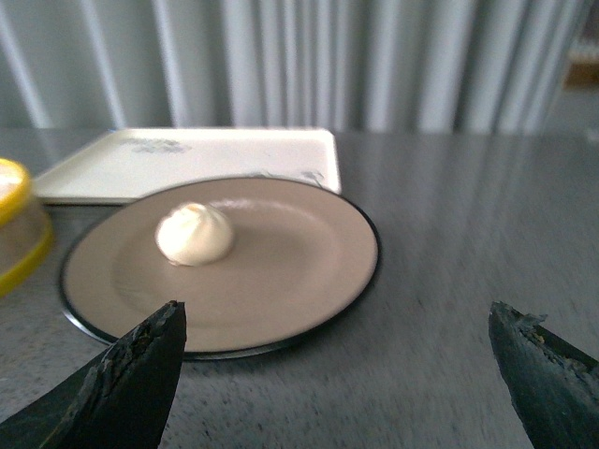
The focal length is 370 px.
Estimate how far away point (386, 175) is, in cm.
50.8
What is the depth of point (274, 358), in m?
0.241
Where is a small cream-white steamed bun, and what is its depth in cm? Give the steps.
Position in the image: (194, 234)
Opposite edges: (161, 251), (227, 218)
Size in pixels = √((227 - 161)² + (251 - 218)²) = 74 px
True size ≈ 5.6 cm
Depth = focal length · true size / size in pixels = 370 · 5.6 / 74 = 28.0 cm
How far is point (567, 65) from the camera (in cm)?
61.2
